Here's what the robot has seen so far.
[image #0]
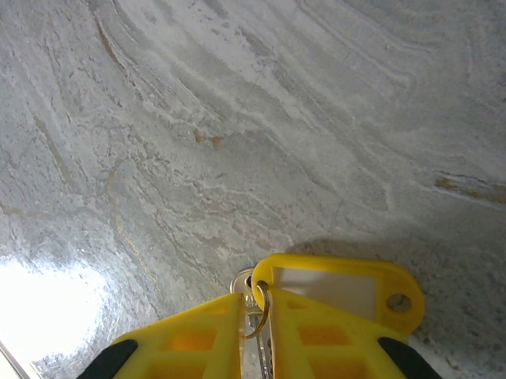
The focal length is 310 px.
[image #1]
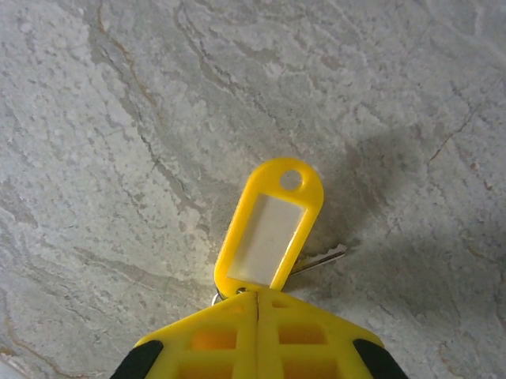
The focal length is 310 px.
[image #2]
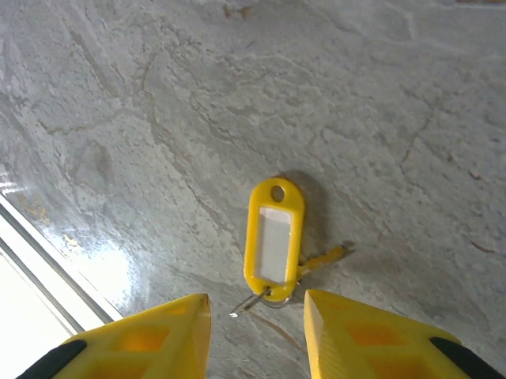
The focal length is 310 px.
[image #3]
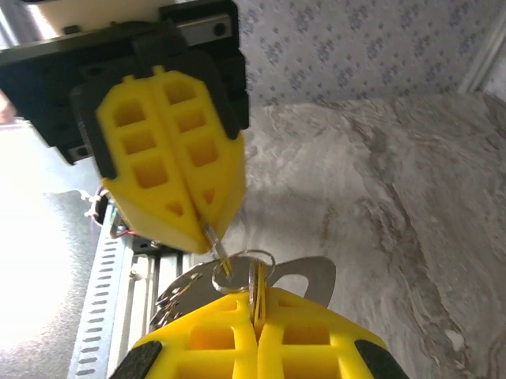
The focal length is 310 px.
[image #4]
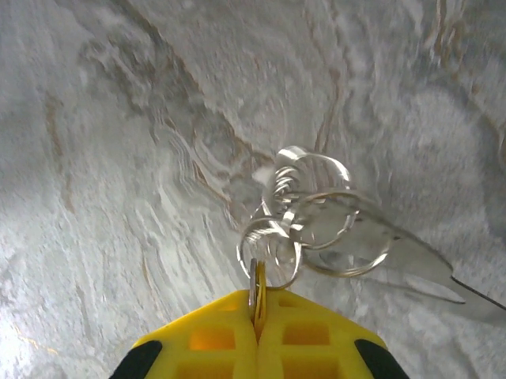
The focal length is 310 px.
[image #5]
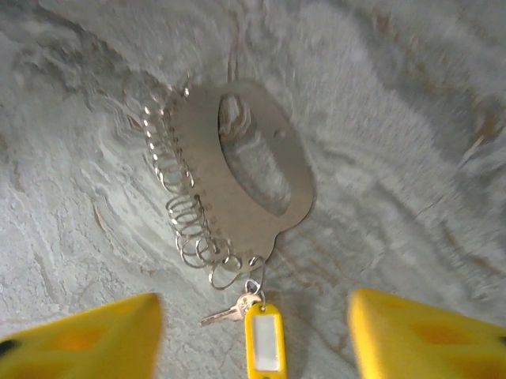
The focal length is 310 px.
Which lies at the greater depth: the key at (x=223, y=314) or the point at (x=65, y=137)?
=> Of the two, the key at (x=223, y=314) and the point at (x=65, y=137), the farther is the point at (x=65, y=137).
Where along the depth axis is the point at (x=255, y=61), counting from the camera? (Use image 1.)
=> Measured from the camera, the point at (x=255, y=61) is 0.088 meters away.
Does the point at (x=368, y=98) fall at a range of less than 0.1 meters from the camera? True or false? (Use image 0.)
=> true
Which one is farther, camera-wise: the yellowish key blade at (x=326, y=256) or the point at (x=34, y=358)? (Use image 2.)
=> Of the yellowish key blade at (x=326, y=256) and the point at (x=34, y=358), the camera is farther from the point at (x=34, y=358).
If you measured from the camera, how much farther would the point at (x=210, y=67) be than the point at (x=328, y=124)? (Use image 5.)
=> Along the optical axis, the point at (x=210, y=67) is offset behind the point at (x=328, y=124) by 0.039 meters.
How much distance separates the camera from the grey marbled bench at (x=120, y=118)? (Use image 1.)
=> The camera is separated from the grey marbled bench at (x=120, y=118) by 0.093 meters.
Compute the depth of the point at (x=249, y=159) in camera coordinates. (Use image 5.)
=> The estimated depth of the point at (x=249, y=159) from the camera is 0.216 meters.
